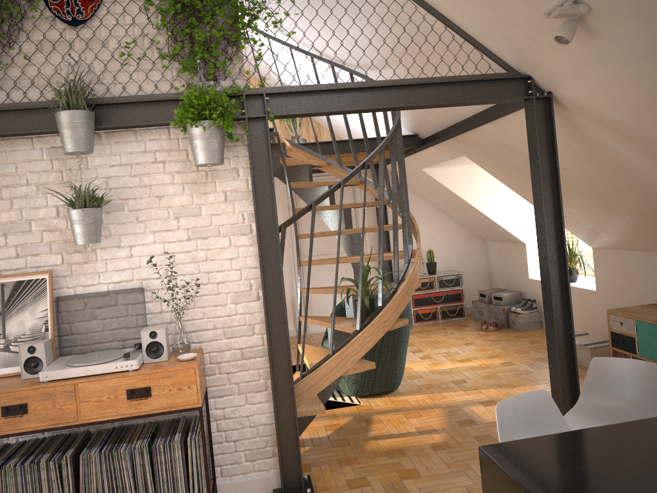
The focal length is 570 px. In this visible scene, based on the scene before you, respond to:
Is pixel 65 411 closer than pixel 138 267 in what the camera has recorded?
Yes

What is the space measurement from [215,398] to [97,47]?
2279 mm

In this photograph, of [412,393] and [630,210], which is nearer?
[630,210]

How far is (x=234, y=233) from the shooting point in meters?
3.58

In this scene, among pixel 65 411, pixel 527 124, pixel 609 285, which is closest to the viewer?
pixel 65 411

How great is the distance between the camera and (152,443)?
10.5 feet

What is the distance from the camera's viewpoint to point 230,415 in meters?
3.57

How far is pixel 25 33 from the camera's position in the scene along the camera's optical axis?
11.2 ft

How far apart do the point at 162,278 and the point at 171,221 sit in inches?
14.6

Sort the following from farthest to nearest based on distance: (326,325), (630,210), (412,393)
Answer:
(412,393)
(630,210)
(326,325)

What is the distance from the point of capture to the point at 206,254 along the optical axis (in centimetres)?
356

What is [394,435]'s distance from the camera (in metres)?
4.30

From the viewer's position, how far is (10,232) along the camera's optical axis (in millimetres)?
3382

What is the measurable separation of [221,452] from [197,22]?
268cm

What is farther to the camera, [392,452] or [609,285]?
[609,285]

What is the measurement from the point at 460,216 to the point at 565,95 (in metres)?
4.70

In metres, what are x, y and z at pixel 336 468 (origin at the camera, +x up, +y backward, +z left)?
(-1.66, -3.82, -0.05)

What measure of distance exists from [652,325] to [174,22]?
13.7 feet

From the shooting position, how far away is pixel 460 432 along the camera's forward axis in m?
4.22

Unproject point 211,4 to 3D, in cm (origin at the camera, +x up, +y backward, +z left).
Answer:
(134, -348, 72)

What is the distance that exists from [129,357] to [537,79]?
307 cm

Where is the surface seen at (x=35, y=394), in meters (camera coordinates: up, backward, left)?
(-0.90, -2.97, 1.53)

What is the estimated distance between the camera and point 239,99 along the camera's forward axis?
3.55 metres
